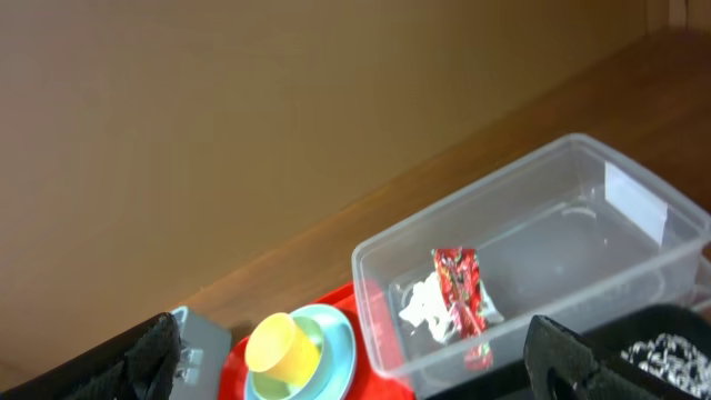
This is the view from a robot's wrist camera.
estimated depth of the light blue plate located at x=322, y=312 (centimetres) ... 54.5
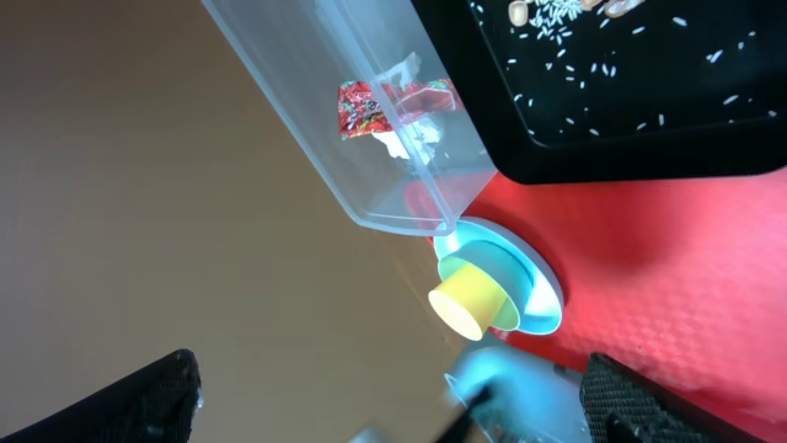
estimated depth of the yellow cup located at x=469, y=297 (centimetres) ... 43.3
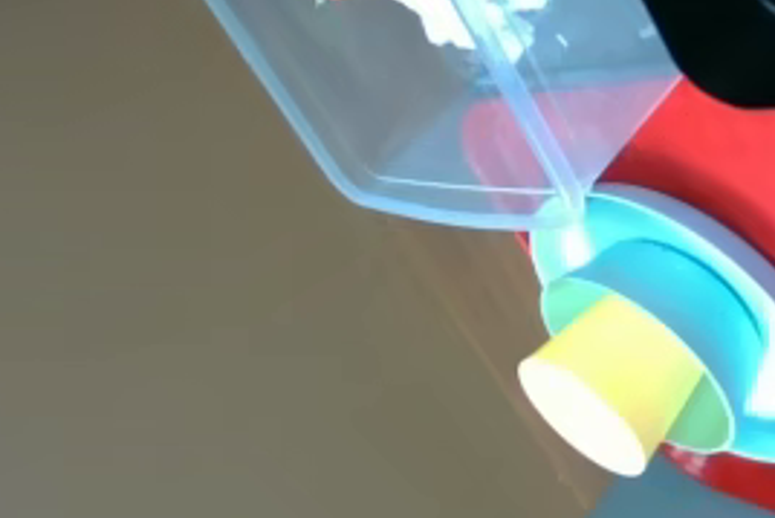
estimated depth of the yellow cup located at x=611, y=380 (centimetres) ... 43.0
